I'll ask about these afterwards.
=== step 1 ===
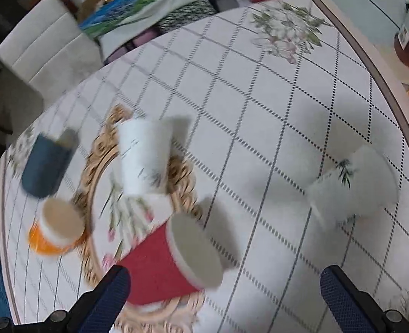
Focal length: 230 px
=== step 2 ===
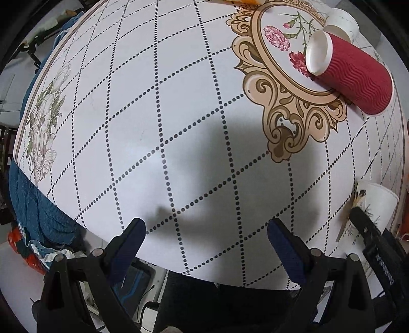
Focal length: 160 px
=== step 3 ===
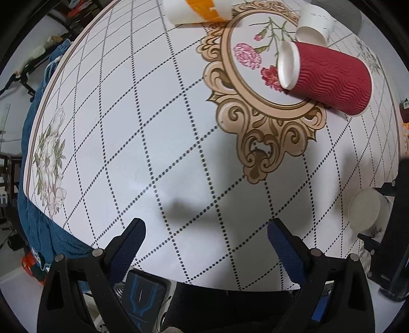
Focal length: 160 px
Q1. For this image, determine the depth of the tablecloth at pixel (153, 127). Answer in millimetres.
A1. 160 mm, roughly.

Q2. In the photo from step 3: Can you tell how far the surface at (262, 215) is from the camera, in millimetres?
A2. Approximately 157 mm.

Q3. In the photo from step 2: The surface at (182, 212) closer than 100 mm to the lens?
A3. no

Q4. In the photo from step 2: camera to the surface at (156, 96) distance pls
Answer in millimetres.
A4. It's roughly 130 mm from the lens.

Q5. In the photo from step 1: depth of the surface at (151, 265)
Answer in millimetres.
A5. Roughly 196 mm from the viewpoint.

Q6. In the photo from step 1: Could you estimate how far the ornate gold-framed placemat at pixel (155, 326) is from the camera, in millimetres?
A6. I'd estimate 248 mm.

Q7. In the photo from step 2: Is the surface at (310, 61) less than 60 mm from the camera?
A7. no

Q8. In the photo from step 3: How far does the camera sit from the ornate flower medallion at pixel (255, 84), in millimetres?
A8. Roughly 157 mm.

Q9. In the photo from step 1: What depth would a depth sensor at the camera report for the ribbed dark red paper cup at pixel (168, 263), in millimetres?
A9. Somewhere near 187 mm.

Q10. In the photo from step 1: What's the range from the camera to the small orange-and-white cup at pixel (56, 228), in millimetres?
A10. Close to 263 mm.

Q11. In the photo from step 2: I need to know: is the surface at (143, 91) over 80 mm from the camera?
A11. yes

